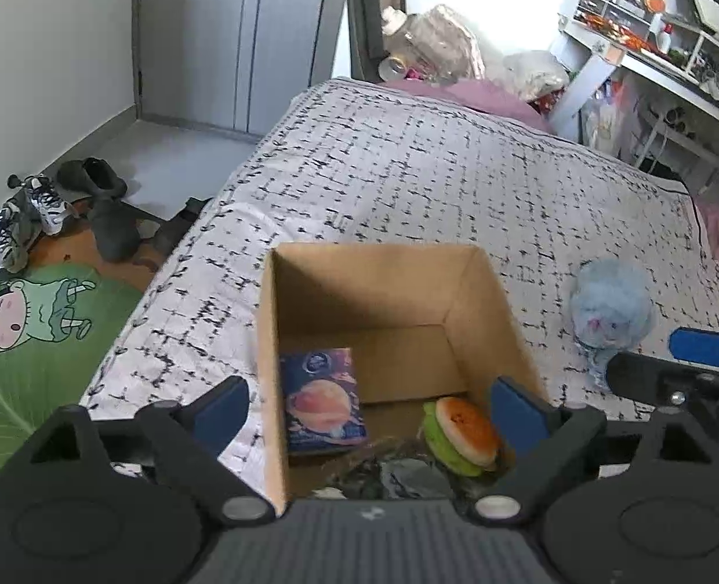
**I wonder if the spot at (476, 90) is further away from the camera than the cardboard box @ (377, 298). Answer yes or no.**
Yes

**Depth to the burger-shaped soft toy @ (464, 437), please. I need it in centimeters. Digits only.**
25.9

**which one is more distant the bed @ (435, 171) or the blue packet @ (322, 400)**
bed

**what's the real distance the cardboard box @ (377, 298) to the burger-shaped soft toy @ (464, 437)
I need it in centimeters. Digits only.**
12.6

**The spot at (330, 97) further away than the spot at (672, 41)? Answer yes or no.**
No

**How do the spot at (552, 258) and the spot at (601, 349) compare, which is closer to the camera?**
spot at (601, 349)

